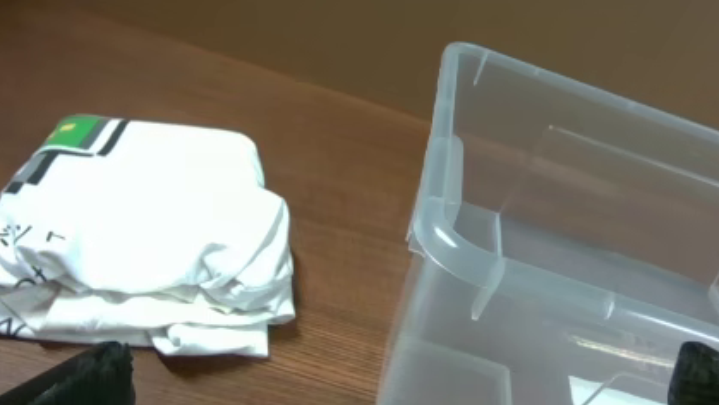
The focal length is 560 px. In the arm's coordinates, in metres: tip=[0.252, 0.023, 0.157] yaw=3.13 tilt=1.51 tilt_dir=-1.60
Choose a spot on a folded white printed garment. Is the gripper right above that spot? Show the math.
Folded white printed garment: at (138, 222)
Spot straight below the gripper: below the picture
Offset right in the picture ≈ -0.110 m
Offset up in the picture ≈ 0.181 m
Picture right, in the arm's axes = (cos(yaw), sin(yaw)) = (cos(3.13), sin(3.13)) = (-1.000, 0.012)
Picture up, in the arm's axes = (-sin(yaw), cos(yaw)) = (-0.012, -1.000)
Move = offset right * picture right + offset up * picture up = -0.110 * (-1.000, 0.012) + 0.181 * (-0.012, -1.000) = (0.108, -0.182) m
Target = tip + move = (0.252, 0.023) + (0.108, -0.182) = (0.360, -0.159) m
Length of the move = sqrt(0.108^2 + (-0.182)^2) = 0.212 m
Lined up (within 0.02 m)? 0.212 >= 0.02, so no
